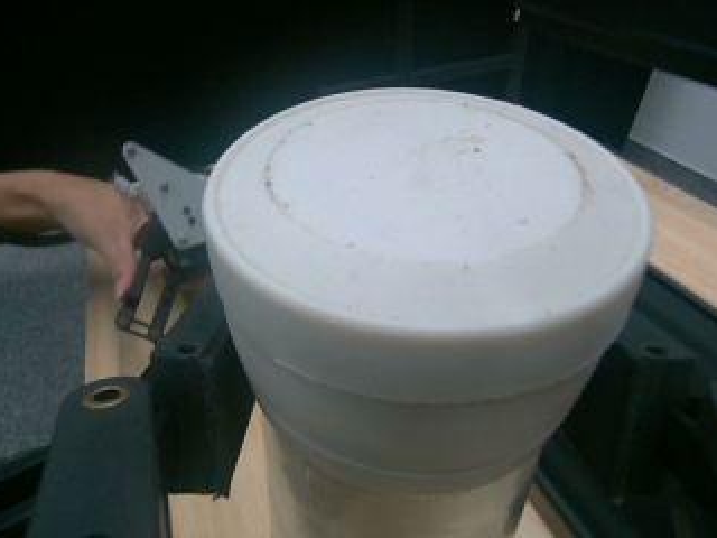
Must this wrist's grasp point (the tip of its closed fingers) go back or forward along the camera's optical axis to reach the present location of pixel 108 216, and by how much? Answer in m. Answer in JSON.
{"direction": "forward", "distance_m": 0.240}

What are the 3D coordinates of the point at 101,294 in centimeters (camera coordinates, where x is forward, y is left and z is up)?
(39.7, 21.2, -2.1)

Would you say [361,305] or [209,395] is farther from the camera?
[209,395]

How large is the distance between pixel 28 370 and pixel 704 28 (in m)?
1.30

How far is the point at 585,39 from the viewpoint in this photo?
1.155 feet

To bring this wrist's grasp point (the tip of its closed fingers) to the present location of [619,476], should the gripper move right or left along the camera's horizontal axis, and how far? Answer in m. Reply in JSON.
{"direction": "right", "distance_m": 0.034}

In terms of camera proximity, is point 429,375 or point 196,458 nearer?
point 429,375

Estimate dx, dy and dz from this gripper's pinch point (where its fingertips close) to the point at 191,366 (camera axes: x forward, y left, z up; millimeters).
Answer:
(-41, 32, -6)

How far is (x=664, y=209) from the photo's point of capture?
459 mm

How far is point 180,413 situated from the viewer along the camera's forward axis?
7.4 cm

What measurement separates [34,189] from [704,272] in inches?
20.57

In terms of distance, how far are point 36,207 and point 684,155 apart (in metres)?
1.89

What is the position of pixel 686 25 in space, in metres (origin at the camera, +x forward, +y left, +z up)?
(0.291, -0.196, 0.145)

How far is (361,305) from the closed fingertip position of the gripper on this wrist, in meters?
0.06

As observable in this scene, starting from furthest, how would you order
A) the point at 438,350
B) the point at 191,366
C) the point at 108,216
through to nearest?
1. the point at 108,216
2. the point at 191,366
3. the point at 438,350

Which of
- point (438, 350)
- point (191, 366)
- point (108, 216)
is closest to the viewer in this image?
point (438, 350)

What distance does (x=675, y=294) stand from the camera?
0.35m

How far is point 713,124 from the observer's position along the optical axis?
1.54 metres

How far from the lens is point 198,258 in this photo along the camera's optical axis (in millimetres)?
329

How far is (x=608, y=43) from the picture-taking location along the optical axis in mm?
337

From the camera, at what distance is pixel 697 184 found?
158.4cm

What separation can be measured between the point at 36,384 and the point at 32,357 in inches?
3.85

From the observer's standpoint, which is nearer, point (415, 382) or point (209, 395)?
point (415, 382)

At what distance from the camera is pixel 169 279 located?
0.34m

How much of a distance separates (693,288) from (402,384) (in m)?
0.41

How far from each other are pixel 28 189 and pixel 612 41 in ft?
1.43

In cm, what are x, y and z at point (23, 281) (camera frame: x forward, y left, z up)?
(135.8, 95.0, -3.5)
